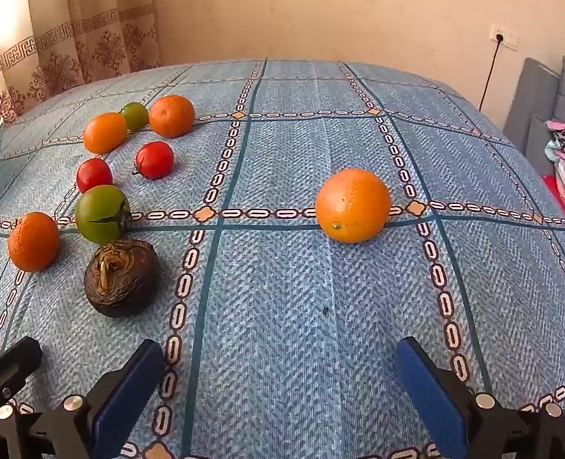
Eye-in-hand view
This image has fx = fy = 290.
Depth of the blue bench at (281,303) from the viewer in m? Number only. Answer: 0.124
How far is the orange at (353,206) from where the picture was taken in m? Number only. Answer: 0.129
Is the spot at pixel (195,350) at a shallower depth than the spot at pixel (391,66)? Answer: yep
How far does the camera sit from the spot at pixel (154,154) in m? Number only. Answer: 0.176
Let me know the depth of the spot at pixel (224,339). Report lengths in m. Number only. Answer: 0.112
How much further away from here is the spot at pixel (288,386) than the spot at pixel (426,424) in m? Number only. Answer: 0.029
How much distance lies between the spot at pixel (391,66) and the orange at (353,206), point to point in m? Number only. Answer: 1.222
